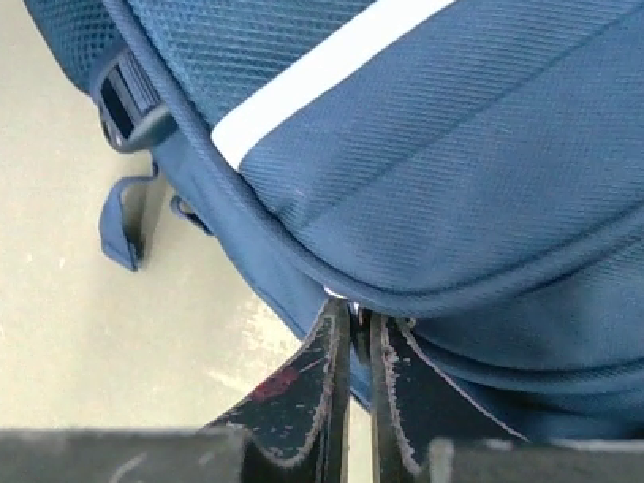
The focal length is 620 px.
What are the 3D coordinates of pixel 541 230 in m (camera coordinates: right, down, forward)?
(0.042, -0.002, 0.114)

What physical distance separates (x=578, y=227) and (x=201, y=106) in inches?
3.47

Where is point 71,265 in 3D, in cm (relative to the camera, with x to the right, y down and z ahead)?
(-11.9, 1.1, 30.9)

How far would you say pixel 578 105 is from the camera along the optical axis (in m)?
0.111

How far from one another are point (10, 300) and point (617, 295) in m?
0.298

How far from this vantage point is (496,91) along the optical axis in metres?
0.118

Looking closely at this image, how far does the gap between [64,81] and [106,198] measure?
69 millimetres

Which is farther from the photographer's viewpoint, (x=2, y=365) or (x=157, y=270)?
(x=2, y=365)

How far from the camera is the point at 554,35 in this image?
0.368 feet

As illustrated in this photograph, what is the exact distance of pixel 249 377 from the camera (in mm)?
264

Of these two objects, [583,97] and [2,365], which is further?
[2,365]

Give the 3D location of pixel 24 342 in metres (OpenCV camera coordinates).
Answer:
(-0.146, 0.050, 0.319)

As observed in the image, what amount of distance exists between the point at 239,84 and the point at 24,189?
0.731 ft

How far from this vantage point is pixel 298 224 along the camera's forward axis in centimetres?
14.1

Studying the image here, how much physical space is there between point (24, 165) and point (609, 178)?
298 millimetres

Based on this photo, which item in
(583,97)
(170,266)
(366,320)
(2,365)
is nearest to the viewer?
(583,97)

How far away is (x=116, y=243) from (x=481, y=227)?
213mm

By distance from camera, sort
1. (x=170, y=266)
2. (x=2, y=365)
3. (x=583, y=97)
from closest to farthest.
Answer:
(x=583, y=97)
(x=170, y=266)
(x=2, y=365)

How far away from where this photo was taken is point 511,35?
116 millimetres

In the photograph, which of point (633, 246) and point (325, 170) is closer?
point (633, 246)

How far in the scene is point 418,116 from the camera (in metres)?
0.127

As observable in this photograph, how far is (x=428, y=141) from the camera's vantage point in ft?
0.412

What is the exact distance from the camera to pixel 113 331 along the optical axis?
29.6 cm
